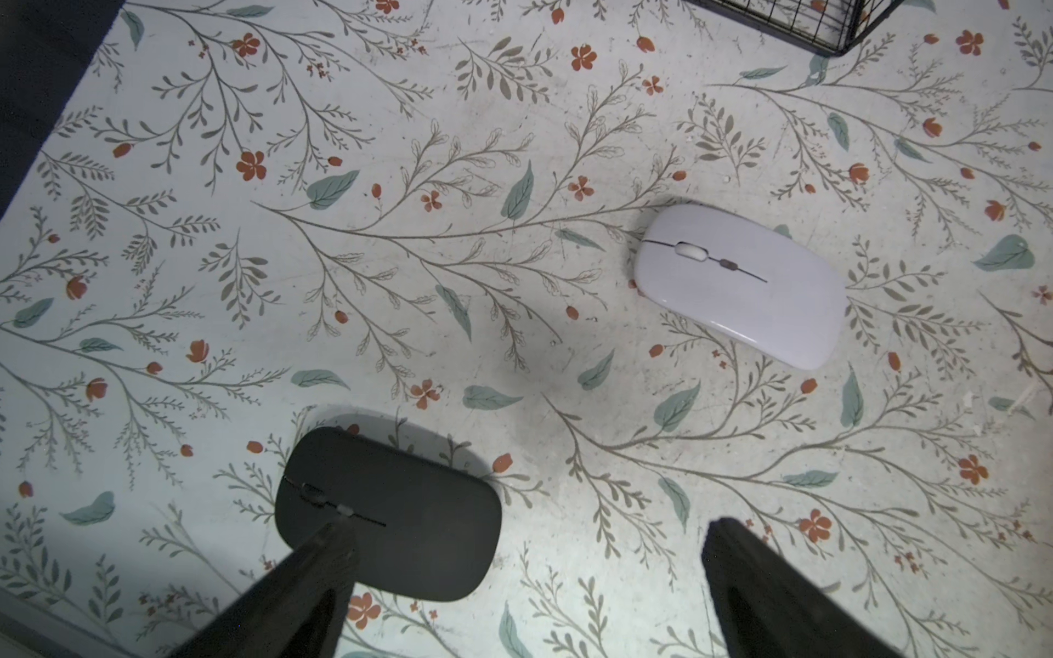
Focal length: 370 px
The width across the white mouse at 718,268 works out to 6 centimeters.
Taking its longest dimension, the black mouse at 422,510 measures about 11 centimeters.
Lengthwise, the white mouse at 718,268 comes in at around 11 centimeters.
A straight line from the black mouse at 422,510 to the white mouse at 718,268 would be 18 centimeters long.
